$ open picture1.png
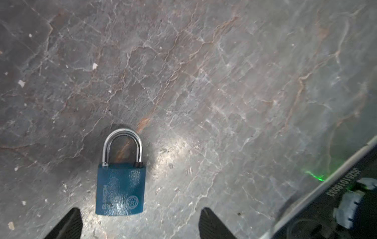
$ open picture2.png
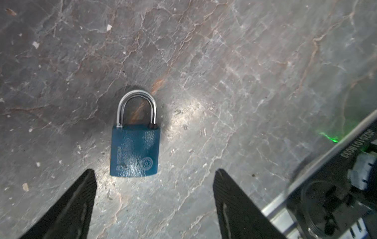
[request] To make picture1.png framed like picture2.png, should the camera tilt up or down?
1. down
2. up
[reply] 1
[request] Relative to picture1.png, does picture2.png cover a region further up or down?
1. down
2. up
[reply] 1
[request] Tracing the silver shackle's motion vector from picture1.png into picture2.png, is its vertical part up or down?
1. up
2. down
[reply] 1
